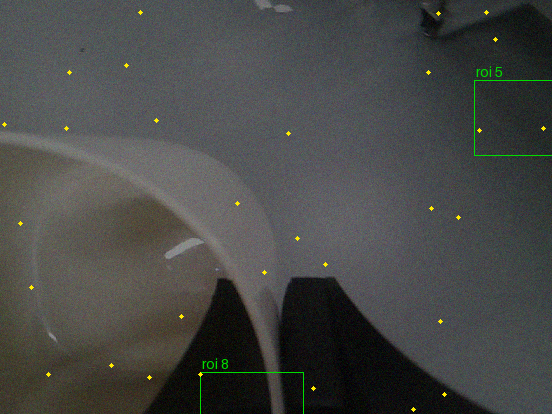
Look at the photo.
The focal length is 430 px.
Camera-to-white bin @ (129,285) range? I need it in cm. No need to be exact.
20 centimetres
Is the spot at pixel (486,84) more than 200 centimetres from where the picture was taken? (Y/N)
N
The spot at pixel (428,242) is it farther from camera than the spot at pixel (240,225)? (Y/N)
Y
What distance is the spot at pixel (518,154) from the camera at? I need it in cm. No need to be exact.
131 centimetres
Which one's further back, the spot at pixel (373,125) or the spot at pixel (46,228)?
the spot at pixel (373,125)
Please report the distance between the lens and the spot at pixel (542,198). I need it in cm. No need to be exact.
124 centimetres
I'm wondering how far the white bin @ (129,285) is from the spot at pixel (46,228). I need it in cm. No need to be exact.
4 centimetres
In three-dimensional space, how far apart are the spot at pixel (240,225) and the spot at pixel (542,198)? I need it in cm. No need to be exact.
131 centimetres
